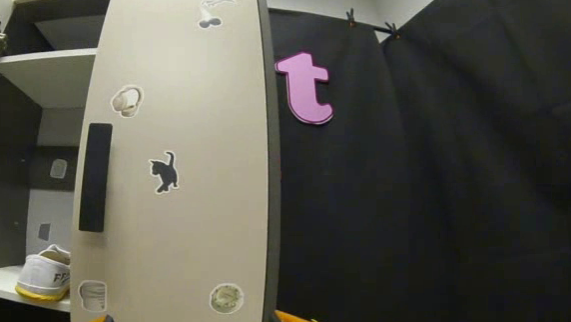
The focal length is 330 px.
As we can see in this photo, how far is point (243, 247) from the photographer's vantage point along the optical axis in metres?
0.386

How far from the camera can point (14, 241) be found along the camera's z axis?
1.610 ft

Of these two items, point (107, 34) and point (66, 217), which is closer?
point (107, 34)

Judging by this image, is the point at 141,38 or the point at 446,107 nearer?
the point at 141,38

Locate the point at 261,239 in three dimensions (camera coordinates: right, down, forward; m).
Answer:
(-0.028, 0.112, 0.395)

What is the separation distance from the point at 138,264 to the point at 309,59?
939mm

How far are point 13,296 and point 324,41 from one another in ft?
4.034

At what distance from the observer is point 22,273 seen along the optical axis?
31.8cm

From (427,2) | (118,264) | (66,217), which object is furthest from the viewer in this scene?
(427,2)

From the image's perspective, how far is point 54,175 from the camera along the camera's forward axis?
0.601 m

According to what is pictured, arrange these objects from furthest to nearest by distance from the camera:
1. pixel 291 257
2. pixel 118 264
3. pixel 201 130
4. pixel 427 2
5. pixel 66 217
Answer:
pixel 427 2
pixel 291 257
pixel 66 217
pixel 201 130
pixel 118 264

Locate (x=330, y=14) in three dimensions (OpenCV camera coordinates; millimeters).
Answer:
(351, -1022, 1817)

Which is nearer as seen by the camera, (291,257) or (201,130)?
(201,130)

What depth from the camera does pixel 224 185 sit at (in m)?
0.399

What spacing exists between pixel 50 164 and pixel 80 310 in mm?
477

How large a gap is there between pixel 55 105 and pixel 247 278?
2.122 feet

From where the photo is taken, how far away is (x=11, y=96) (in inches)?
18.02

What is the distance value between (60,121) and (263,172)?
569 mm

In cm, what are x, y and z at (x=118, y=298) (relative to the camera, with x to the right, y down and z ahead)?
(-19.7, 19.9, 32.3)

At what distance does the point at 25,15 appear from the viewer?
1.416 ft

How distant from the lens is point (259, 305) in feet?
1.222

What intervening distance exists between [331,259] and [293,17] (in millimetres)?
969

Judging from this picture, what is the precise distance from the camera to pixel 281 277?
84.2 centimetres
